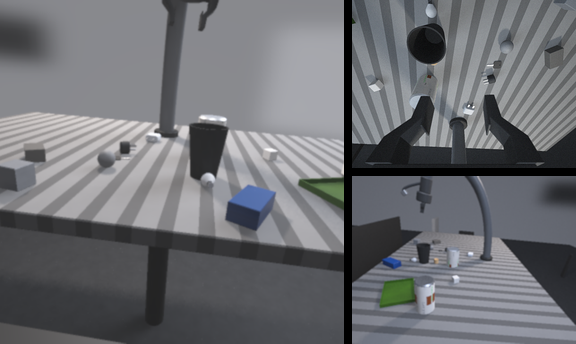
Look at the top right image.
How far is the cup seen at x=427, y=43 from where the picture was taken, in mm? 337 millimeters
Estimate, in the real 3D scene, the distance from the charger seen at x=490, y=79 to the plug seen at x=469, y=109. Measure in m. 0.174 meters
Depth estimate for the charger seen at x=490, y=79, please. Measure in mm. 414 millimeters
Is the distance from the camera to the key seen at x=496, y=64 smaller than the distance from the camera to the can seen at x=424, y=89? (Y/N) N
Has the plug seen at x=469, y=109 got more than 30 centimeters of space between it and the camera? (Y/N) Y
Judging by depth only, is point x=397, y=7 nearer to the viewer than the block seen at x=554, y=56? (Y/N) Y
